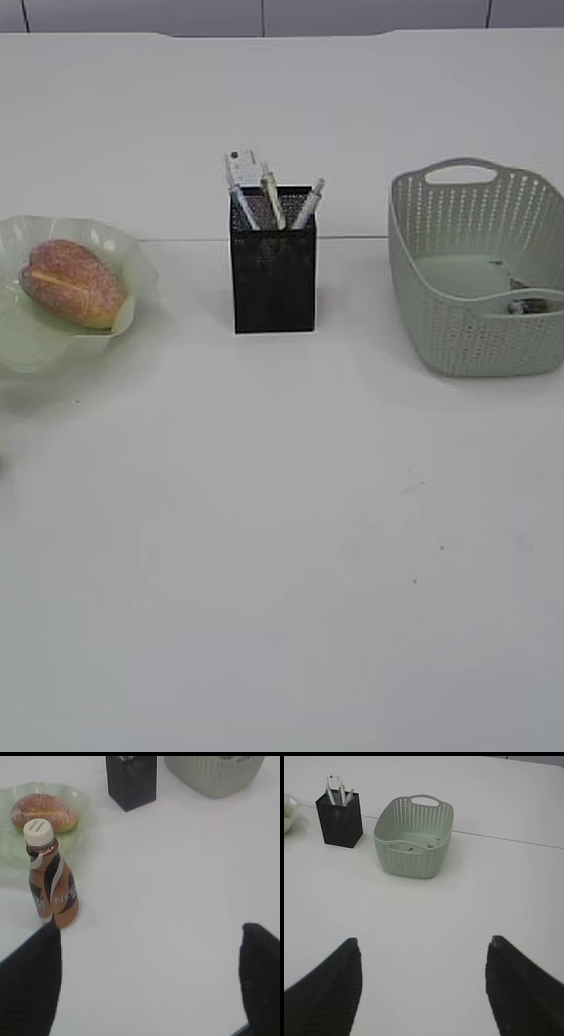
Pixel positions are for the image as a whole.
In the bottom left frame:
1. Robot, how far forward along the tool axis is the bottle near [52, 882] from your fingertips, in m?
0.31
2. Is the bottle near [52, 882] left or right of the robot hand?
left
